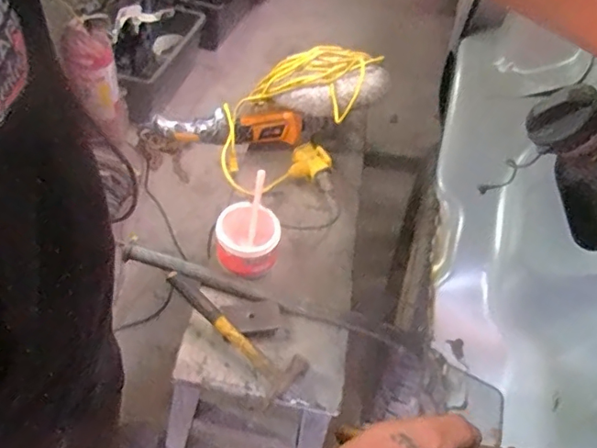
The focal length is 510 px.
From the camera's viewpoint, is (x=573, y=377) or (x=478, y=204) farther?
(x=478, y=204)

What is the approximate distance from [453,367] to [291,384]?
22.4 cm

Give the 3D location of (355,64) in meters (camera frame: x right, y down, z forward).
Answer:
(0.106, -0.297, 0.961)

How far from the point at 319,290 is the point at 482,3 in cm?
53.5

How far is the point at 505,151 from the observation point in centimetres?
65.2

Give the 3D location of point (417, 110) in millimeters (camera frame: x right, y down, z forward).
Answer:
(470, -447, 2041)

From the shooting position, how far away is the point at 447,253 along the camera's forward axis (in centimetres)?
66.7

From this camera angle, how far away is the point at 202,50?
7.191 ft

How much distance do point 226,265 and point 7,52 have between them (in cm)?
61.7

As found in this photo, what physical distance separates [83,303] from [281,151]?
2.195 ft

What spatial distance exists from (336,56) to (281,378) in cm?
59.7

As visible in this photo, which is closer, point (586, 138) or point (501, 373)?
point (586, 138)

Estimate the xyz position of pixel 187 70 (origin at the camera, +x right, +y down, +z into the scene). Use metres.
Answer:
(-0.456, -0.630, 2.096)

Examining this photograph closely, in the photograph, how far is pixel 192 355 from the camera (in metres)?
0.756

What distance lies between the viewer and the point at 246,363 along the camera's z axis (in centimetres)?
75.4

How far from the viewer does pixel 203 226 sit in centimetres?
177.2

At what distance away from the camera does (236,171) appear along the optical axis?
1004 millimetres

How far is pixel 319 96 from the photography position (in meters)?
0.936

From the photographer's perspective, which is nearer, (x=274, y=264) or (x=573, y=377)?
(x=573, y=377)

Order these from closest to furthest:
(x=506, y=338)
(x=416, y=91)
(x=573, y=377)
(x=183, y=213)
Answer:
(x=573, y=377), (x=506, y=338), (x=183, y=213), (x=416, y=91)

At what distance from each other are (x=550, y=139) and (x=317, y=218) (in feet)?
1.717

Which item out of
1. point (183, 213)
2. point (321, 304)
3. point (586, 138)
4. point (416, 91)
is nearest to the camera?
point (586, 138)

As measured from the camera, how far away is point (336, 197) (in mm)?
974
